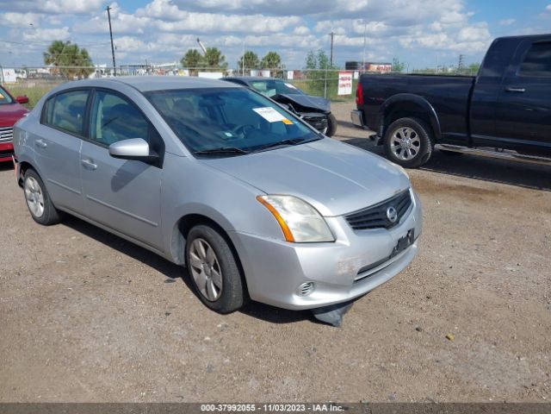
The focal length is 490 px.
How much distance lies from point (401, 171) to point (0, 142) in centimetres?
706

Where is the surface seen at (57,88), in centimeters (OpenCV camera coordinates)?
(-234, -127, 528)

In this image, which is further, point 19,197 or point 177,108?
point 19,197

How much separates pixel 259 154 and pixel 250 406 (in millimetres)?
1841

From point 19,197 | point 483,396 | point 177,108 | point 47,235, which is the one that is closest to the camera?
point 483,396

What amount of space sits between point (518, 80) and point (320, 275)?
211 inches

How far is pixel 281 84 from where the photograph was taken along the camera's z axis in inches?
500

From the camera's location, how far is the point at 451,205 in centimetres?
632

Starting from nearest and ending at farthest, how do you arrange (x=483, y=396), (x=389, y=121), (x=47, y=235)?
(x=483, y=396), (x=47, y=235), (x=389, y=121)

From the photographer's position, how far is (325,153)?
4.00m

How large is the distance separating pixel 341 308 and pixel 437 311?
29.3 inches

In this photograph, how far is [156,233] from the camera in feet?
12.7

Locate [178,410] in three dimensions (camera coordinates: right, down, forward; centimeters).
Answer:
(-52, 110, 265)

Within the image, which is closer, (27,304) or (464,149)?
(27,304)

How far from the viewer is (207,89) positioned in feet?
14.6

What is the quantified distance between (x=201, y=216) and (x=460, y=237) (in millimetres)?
2998

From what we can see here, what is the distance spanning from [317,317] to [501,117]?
500 cm

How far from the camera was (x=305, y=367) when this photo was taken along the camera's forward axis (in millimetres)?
3016

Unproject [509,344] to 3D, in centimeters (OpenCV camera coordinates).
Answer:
(154, 91, 325)

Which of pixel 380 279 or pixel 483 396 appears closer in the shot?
pixel 483 396

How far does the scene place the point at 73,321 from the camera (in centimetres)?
355

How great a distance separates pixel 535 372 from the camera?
297cm

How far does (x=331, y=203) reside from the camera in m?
3.16
